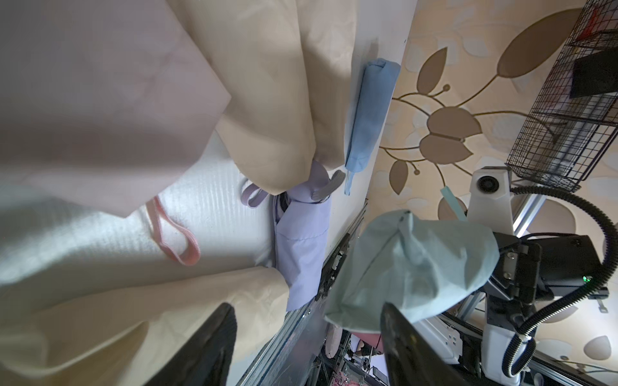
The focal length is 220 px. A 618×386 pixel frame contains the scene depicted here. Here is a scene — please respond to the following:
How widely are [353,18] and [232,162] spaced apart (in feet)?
0.414

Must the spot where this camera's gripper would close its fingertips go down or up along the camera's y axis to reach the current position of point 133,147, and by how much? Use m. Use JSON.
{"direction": "up", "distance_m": 0.063}

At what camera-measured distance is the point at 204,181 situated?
137 millimetres

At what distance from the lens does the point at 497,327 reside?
33.9 cm

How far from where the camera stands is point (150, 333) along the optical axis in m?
0.088

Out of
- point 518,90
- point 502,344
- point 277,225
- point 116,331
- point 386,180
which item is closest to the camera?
point 116,331

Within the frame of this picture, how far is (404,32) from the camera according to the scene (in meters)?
0.476

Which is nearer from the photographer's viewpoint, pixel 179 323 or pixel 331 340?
pixel 179 323

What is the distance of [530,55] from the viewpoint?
491 millimetres

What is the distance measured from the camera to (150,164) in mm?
71

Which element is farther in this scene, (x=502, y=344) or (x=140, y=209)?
(x=502, y=344)

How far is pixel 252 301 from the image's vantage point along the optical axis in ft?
0.504

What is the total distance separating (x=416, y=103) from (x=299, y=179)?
0.619m

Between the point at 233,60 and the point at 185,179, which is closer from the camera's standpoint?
the point at 233,60

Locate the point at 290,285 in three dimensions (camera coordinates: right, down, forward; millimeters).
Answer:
(-19, 94, 232)

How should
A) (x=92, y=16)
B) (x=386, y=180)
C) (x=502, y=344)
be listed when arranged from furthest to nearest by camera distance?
(x=386, y=180) > (x=502, y=344) > (x=92, y=16)

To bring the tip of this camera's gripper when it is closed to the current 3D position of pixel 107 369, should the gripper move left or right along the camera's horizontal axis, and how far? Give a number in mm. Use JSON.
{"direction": "left", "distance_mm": 74}

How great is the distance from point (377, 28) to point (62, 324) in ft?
1.383

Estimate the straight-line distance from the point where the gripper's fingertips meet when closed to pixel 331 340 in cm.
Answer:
87.8

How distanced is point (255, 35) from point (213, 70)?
0.022 meters

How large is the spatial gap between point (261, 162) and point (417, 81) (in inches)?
25.70

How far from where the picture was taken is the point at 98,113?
2.15 inches

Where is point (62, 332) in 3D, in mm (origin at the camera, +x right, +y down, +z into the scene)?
(-90, 48, 79)

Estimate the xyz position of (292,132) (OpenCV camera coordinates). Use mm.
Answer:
(-10, -34, 131)

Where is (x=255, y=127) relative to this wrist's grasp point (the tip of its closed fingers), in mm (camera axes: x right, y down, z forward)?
(-27, -82, 16)

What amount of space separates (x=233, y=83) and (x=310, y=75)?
0.074 metres

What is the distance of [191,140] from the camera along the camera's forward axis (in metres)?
0.077
